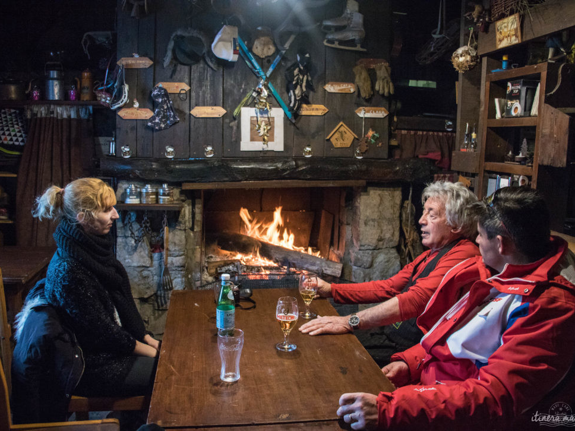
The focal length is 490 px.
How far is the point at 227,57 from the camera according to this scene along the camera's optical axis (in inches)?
182

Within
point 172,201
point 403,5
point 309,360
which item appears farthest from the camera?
point 403,5

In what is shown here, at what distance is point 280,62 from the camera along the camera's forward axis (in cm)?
478

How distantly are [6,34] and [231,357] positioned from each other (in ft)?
16.0

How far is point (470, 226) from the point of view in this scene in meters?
2.84

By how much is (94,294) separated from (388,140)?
11.6ft

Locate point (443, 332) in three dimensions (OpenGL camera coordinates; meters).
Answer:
(0.68, -0.51, -2.14)

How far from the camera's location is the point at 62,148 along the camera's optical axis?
509 centimetres

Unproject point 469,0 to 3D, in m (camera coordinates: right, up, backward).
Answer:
(1.56, 1.84, -4.20)

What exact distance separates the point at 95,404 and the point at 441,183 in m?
2.34

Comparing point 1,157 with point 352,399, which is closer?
point 352,399

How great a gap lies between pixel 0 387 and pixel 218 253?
3678mm

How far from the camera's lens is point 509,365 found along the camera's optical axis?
168 cm

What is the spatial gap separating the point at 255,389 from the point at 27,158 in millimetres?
4242

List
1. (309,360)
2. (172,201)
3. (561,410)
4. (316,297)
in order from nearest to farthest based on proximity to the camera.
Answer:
(561,410), (309,360), (316,297), (172,201)

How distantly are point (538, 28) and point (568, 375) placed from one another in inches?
91.3

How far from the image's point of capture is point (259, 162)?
15.4ft

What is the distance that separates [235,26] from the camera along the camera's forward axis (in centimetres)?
461

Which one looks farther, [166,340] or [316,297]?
[316,297]

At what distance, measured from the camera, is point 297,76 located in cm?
473

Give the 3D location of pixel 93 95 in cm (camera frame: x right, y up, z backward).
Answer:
(-195, 121, -498)

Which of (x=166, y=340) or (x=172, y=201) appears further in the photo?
(x=172, y=201)

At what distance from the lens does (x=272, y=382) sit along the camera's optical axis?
197 centimetres
